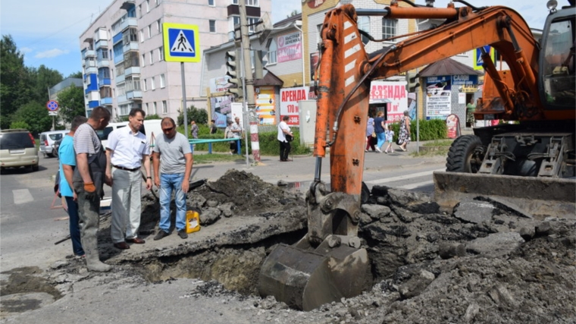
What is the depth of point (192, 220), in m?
7.113
